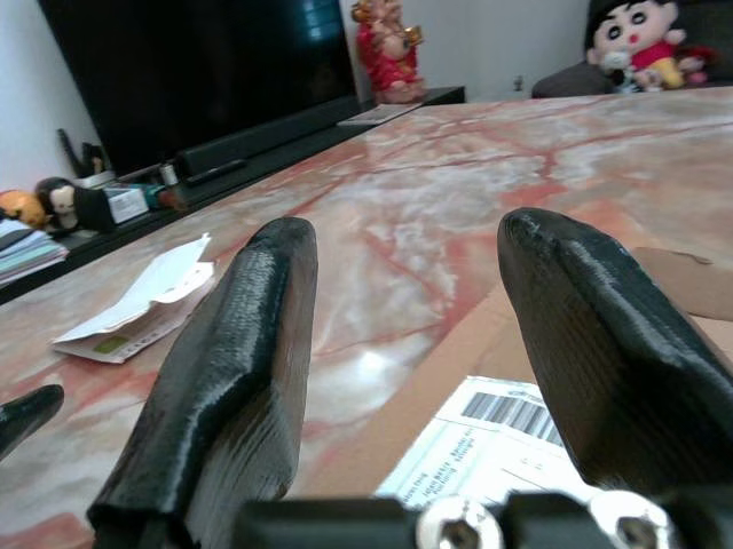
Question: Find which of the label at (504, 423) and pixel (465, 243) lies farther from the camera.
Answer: Probably pixel (465, 243).

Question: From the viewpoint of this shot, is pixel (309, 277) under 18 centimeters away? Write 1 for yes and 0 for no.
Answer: 1

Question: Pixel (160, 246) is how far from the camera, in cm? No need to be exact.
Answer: I'd say 51 centimeters.

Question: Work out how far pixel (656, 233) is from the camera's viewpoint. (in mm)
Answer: Maybe 329 millimeters.

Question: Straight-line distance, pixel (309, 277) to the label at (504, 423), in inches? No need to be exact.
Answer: About 6 inches, straight-line.

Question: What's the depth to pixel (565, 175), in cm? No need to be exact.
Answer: About 46 centimeters.

